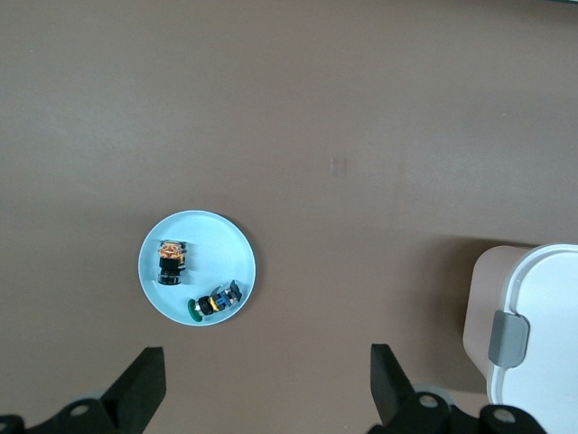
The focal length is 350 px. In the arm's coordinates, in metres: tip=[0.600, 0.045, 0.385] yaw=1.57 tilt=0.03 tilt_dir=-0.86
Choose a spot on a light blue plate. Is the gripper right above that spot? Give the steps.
Light blue plate: at (219, 252)
Spot straight below the gripper: (291, 232)
Offset right in the picture ≈ -0.117 m
Offset up in the picture ≈ -0.030 m
Picture right, in the arm's axes = (cos(yaw), sin(yaw)) = (cos(1.57), sin(1.57)) = (0.001, 1.000)
Picture up, in the arm's axes = (-sin(yaw), cos(yaw)) = (-1.000, 0.001)
Move = offset right · picture right + offset up · picture up = -0.117 · (0.001, 1.000) + (-0.030) · (-1.000, 0.001) = (0.030, -0.117) m
New position = tip + move = (0.600, 0.045) + (0.030, -0.117) = (0.630, -0.072) m
Length of the move = √(0.030² + (-0.117)²) = 0.121 m
Lined up (within 0.02 m)? 0.121 ≥ 0.02, so no
